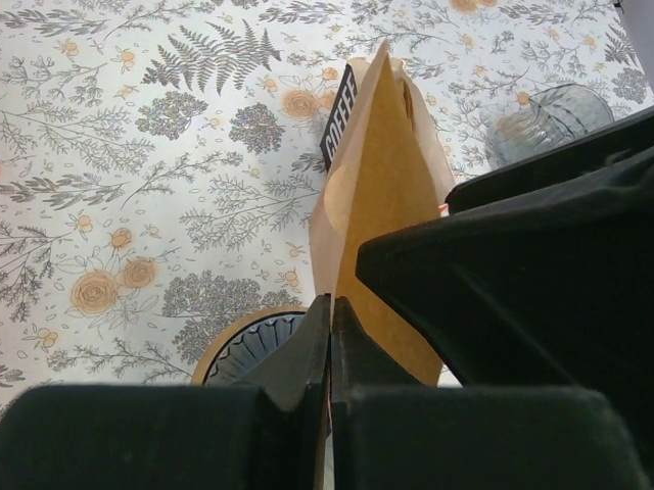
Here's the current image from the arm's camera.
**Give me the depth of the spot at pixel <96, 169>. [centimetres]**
44 centimetres.

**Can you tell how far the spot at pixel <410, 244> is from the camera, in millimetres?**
106 millimetres.

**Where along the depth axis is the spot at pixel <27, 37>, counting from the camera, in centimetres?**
47 centimetres.

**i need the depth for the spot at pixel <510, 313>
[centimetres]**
9 centimetres.

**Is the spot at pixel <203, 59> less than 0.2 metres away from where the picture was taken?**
Nope.

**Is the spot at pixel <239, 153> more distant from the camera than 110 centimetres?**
Nope.

